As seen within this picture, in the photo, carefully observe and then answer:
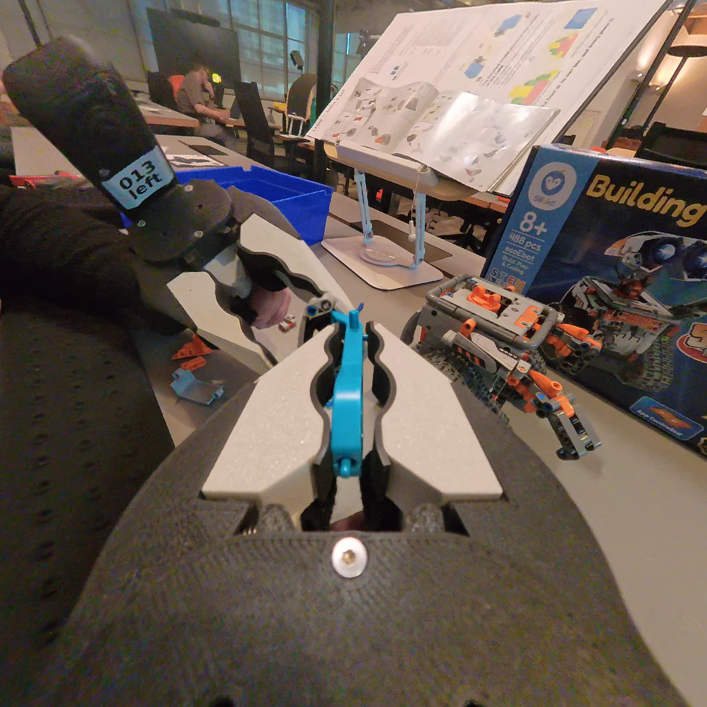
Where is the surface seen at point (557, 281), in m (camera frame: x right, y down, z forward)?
(0.237, -0.083, 0.345)

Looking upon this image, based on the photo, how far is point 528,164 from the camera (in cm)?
32.4

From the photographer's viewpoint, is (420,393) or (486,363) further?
(486,363)

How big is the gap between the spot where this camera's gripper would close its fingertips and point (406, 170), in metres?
0.369

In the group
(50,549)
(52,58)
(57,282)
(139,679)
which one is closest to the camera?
(139,679)

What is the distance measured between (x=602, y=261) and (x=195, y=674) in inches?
16.12

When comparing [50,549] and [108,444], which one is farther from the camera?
[108,444]

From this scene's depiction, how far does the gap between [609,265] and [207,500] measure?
0.399 m

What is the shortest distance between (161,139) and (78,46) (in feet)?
5.637

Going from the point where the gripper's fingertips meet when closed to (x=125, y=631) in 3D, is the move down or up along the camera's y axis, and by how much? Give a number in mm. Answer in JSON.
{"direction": "down", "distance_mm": 54}

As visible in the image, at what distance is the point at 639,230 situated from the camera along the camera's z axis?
27.8 centimetres

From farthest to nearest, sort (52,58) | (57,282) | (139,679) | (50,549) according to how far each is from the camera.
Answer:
(57,282) → (50,549) → (52,58) → (139,679)

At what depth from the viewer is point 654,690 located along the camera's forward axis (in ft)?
0.132

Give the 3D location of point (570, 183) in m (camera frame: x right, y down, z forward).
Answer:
(0.222, -0.173, 0.303)

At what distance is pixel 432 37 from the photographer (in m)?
0.496

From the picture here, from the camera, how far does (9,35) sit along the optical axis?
148.82 inches

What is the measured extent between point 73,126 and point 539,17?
59.3 cm

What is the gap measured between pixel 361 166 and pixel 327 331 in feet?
1.565

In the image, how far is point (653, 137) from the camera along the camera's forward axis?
36.98 inches

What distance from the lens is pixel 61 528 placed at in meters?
0.176

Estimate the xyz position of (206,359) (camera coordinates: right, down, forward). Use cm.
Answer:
(-16.0, 0.7, 32.3)

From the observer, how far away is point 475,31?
45.5 centimetres

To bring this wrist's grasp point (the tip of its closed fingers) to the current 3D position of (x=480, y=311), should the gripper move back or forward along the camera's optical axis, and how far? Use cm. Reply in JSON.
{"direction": "forward", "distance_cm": 9.2}

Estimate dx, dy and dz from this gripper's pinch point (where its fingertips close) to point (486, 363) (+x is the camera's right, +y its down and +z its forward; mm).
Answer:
(100, 22, 71)

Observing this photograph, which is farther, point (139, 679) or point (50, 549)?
point (50, 549)

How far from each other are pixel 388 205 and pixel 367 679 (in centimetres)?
293.8

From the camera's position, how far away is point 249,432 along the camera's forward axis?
3.02 inches
